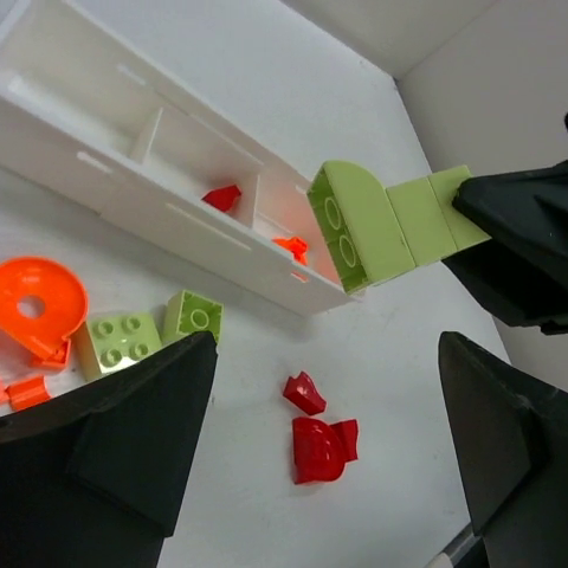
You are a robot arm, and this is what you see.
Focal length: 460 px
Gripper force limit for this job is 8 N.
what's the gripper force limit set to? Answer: The gripper force limit is 8 N.
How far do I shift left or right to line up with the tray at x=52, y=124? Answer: Left: 5.7 inches
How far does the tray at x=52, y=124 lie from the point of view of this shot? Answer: About 9.1 inches
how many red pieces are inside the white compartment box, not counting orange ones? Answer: There is one red piece in the box.
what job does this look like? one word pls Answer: Sorting
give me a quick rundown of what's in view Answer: A white compartment box sits on a pale tabletop with a few red and orange pieces in it. Green, orange and red plastic toy pieces lie on the table beside it. Black gripper fingers show at the lower edges, and another black gripper on the right holds a green block piece.
